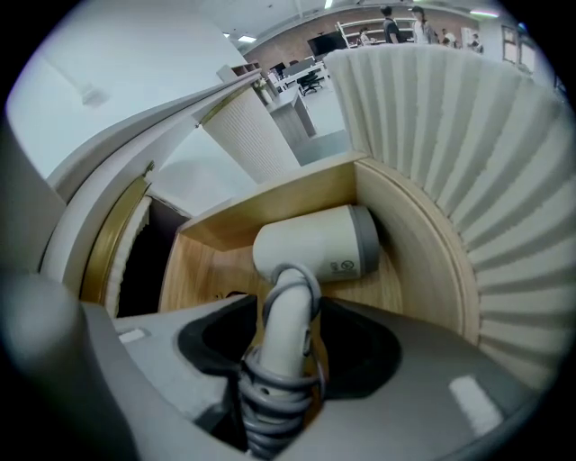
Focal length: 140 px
<question>Give me the direct distance from the spot at pixel <391, 177> to the spot at pixel <256, 216>. Measure in inches. Just the number.</question>
<answer>5.5</answer>
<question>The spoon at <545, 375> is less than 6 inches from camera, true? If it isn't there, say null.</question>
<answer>null</answer>
<question>Estimate how far the spot at pixel <292, 105> lies from the spot at pixel <382, 291> in the physical scene. Measure in inches. Just the number.</question>
<answer>60.0</answer>
<question>At which pixel can you see the hair dryer, and how far away, in inches? If it isn't there, say null.</question>
<answer><316, 248>, 4.4 inches</answer>
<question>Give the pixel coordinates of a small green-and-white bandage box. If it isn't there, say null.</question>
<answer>null</answer>
